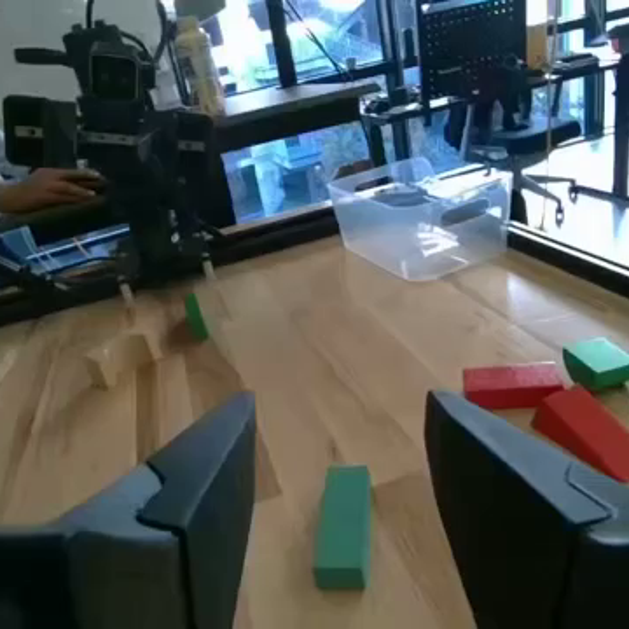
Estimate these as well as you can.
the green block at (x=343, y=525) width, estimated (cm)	2.6
